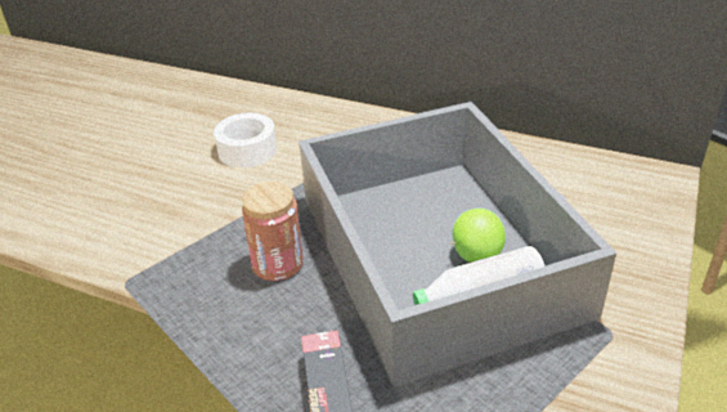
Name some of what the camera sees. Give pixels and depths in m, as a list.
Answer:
- jar (272, 231): 0.948 m

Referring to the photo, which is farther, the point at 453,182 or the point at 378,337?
the point at 453,182

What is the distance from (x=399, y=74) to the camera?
1.42 metres

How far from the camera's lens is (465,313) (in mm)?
823

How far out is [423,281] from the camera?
99.6cm

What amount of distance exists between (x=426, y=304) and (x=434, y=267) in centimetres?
21.8

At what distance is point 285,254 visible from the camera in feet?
3.22

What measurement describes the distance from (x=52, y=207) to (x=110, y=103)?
13.52 inches

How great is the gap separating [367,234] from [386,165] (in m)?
0.14

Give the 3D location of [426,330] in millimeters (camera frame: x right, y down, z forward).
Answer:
(74, 145, 816)

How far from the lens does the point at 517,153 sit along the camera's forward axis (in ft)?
3.38

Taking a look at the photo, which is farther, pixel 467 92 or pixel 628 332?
pixel 467 92

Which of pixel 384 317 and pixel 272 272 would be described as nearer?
pixel 384 317

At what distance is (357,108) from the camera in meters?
1.38

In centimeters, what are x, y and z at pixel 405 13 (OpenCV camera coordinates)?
(8.2, -37.2, 132.6)

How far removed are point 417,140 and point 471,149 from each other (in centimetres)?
9.7

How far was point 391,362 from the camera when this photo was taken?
32.95 inches

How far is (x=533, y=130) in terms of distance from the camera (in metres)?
1.36
